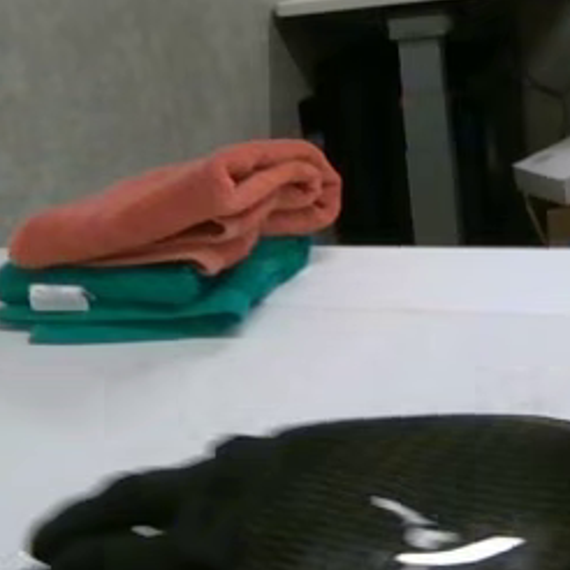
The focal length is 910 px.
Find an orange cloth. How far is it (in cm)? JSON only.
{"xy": [202, 209], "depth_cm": 62.7}
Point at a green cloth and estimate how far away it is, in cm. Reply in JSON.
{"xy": [230, 295], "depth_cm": 64.2}
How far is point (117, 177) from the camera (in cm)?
130.5
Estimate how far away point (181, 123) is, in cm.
147.9
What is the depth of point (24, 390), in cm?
61.3
